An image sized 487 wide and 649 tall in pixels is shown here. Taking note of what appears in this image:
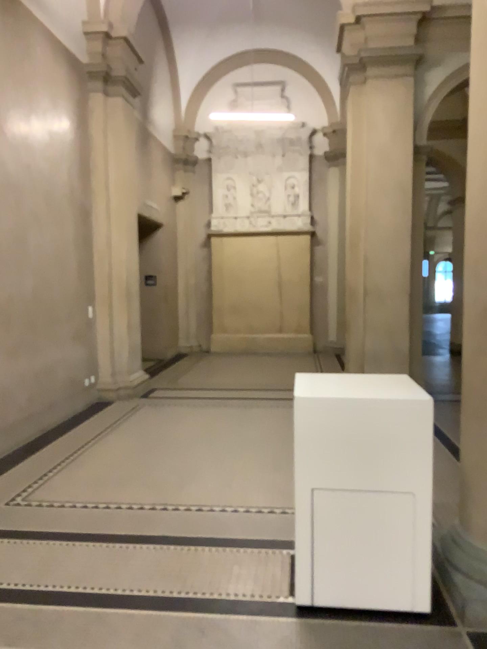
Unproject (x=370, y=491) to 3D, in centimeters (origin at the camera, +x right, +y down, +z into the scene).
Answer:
(56, 75, 238)

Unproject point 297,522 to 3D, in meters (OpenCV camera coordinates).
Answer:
(0.24, 0.90, 2.42)

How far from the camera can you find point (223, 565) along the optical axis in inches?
111

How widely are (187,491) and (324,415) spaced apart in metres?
1.81

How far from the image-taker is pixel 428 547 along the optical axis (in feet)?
7.82

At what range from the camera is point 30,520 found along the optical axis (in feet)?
11.1

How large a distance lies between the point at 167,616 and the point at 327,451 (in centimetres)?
105

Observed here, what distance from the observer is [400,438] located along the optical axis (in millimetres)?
2348

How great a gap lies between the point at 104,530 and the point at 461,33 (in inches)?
132

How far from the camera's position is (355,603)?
2.42 metres

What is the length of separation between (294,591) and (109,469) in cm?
216

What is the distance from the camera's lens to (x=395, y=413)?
7.68 ft

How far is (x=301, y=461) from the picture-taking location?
240 centimetres

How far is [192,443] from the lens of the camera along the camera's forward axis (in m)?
4.91

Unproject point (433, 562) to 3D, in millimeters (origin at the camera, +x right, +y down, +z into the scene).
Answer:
(916, 1163, 2594)

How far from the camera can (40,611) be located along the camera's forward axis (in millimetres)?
2441
